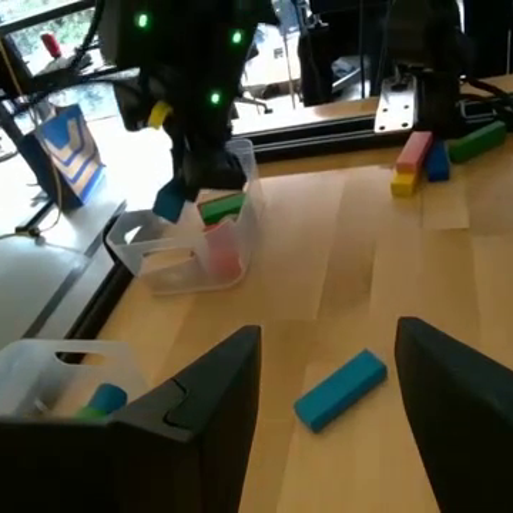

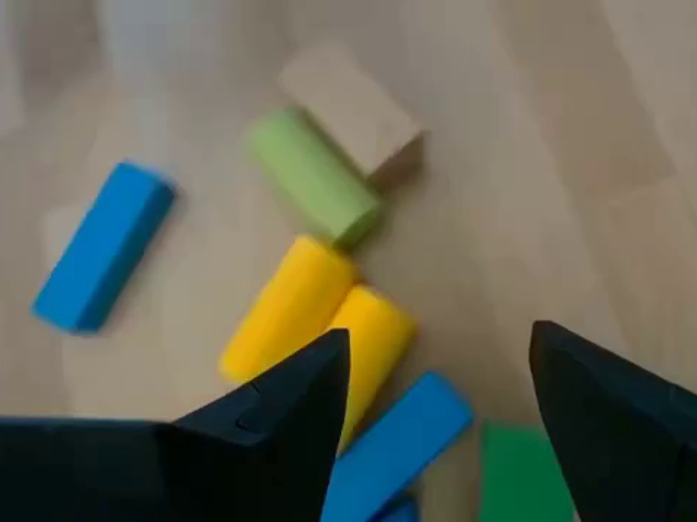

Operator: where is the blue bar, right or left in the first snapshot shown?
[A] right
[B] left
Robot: A
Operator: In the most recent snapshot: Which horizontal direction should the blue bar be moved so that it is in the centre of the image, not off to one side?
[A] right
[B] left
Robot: A
